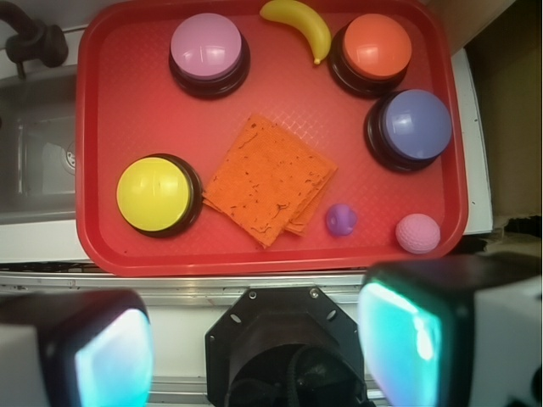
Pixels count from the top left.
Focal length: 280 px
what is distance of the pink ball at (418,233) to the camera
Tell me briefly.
I'd say 260 mm.
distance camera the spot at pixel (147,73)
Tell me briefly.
It's about 295 mm away.
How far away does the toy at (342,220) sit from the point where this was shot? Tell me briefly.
It's about 269 mm away.
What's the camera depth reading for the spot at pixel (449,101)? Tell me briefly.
I'd say 289 mm.
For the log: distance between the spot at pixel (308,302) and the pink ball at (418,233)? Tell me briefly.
I get 123 mm.
